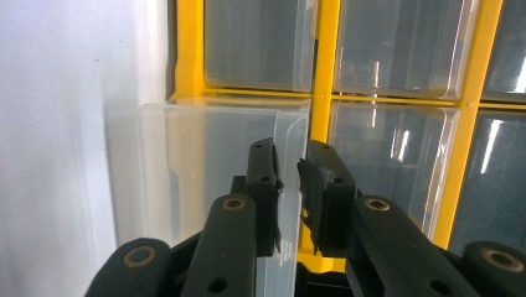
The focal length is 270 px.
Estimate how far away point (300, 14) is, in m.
0.18
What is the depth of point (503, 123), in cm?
19.0
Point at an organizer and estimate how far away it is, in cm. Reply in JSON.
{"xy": [259, 31], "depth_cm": 19.0}
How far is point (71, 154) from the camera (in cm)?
12.1
